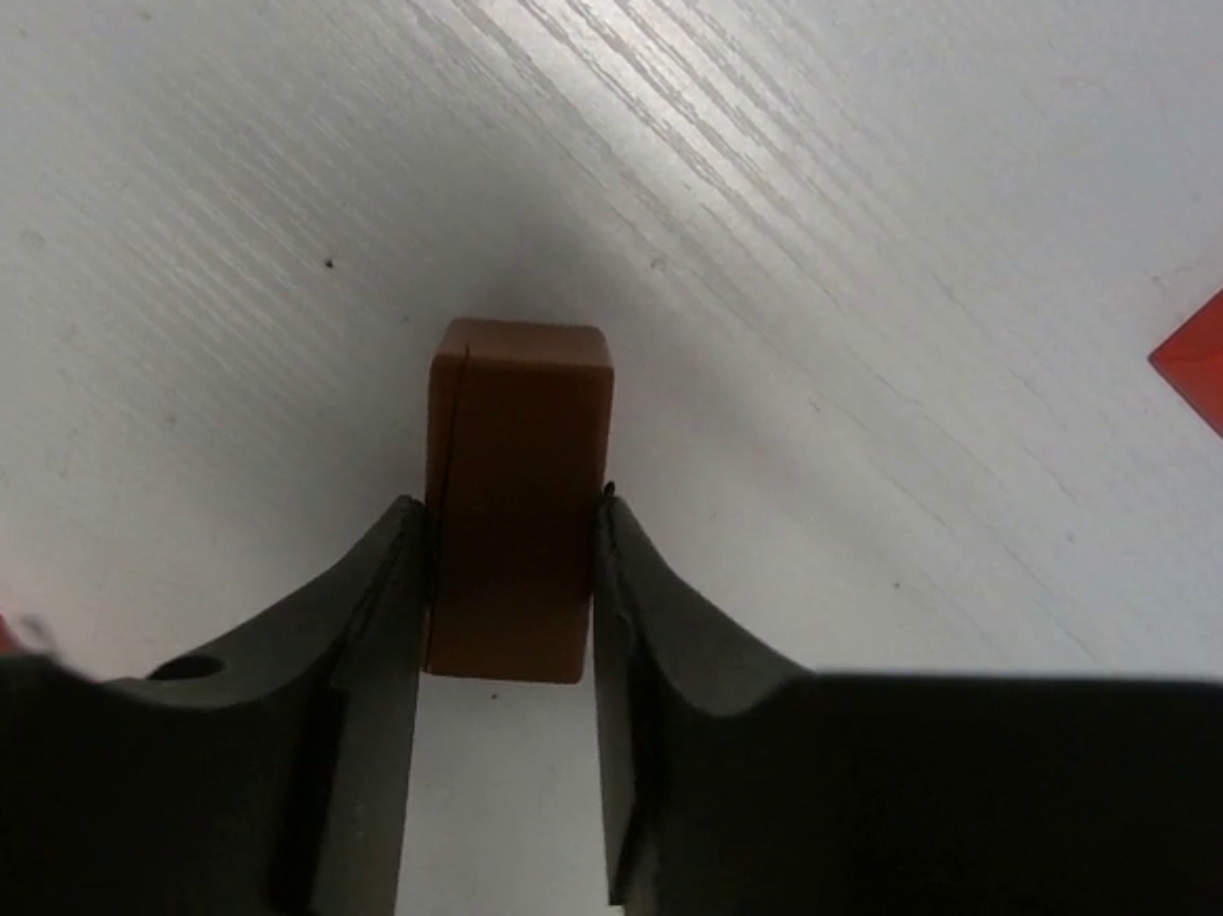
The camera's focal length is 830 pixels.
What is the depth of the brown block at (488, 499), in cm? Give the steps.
Actual span ≈ 2.8 cm
Edge pixels: (427, 496), (595, 505)
Span in pixels = √((595 − 427)² + (505 − 496)²) = 168 px
Distance = focal length × actual span ÷ span in pixels = 830 × 2.8 ÷ 168 = 13.8 cm
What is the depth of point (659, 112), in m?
0.145
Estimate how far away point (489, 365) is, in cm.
12.8
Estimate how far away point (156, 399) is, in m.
0.160
